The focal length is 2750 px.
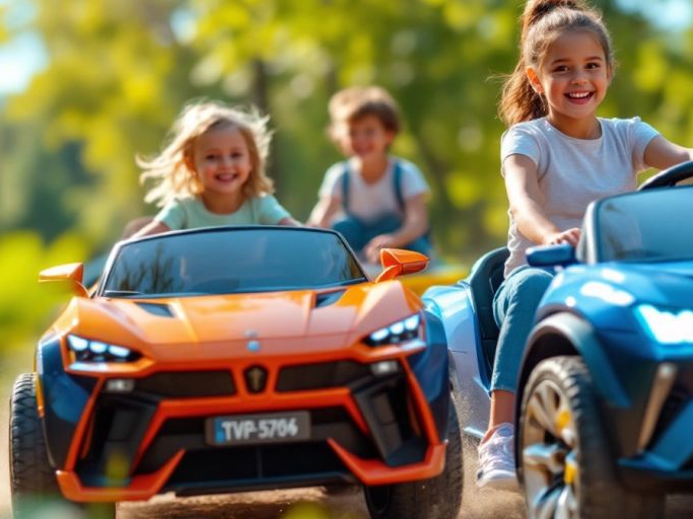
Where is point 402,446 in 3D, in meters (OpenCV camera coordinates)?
(0.21, 0.69, 10.11)

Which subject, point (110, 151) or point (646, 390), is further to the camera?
point (110, 151)

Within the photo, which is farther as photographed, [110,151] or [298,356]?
[110,151]

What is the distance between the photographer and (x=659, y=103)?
63.1m

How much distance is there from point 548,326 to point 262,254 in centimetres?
292

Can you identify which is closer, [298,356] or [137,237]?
[298,356]

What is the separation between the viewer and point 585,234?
10194mm

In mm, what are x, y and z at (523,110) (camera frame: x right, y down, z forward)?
(854, -719, 13277)

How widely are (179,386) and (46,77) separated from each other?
2309 inches

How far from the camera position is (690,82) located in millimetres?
56456

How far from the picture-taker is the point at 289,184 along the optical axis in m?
75.7

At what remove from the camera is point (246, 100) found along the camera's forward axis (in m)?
69.6

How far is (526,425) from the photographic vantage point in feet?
31.8

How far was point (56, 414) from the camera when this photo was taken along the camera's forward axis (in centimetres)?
983

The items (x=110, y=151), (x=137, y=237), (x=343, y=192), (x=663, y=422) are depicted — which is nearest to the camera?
(x=663, y=422)

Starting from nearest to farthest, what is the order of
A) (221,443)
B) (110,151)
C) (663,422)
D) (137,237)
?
(663,422), (221,443), (137,237), (110,151)

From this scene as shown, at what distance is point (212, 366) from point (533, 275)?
6.28 ft

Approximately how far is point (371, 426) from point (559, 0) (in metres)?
4.10

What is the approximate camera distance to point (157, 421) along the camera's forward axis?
31.4ft

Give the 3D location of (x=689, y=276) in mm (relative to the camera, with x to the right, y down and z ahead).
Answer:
(1108, 54, 8867)

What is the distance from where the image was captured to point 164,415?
31.4 ft

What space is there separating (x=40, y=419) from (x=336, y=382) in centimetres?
118

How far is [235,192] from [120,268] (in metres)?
4.52
